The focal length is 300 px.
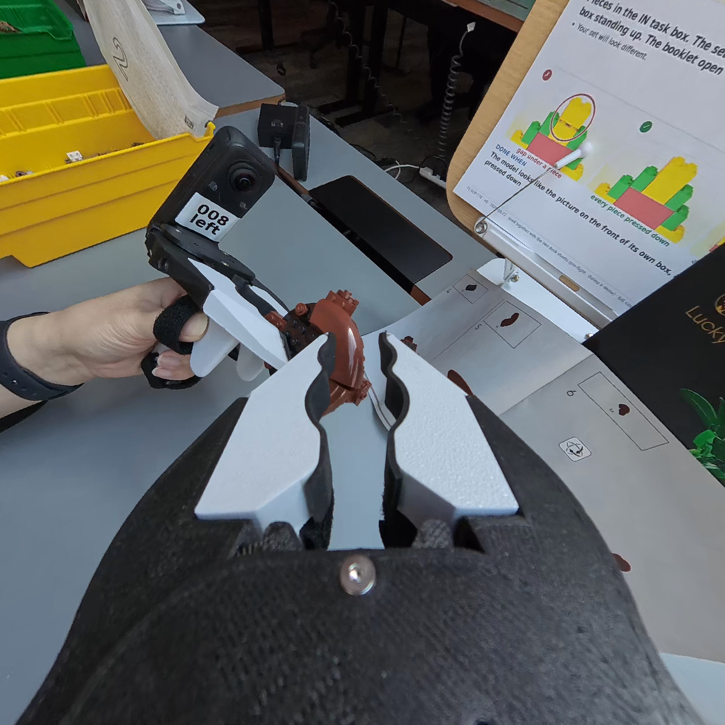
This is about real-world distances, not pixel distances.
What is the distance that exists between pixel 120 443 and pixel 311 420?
312 mm

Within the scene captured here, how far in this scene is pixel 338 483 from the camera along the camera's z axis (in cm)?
30.4

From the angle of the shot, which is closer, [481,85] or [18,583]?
[18,583]

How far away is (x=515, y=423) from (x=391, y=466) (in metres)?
0.228

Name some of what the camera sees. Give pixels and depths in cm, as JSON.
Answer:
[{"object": "green bin", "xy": [35, 39], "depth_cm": 44.7}, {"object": "open instruction booklet", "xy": [549, 392], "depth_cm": 23.4}, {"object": "black set box", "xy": [686, 353], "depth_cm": 16.4}, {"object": "yellow bin", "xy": [78, 176], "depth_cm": 33.9}, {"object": "rounded brown shell", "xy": [345, 345], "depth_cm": 16.6}, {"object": "table", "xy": [98, 471], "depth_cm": 28.4}]

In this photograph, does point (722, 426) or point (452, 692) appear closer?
point (452, 692)

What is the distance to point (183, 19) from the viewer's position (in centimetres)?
77.2

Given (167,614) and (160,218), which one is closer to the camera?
(167,614)

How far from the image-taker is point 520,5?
1.202 metres

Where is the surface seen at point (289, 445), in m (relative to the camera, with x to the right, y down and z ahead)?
(-0.019, 0.021, 0.079)

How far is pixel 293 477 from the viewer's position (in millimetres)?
70

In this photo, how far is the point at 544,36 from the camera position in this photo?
24.0cm

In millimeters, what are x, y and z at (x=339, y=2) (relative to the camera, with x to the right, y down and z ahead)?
(-129, -2040, 1721)

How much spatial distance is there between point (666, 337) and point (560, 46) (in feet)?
0.782

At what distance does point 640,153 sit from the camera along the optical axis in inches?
8.84

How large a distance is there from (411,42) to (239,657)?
4.320m

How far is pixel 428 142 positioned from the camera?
6.919 feet

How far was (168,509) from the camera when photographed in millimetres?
64
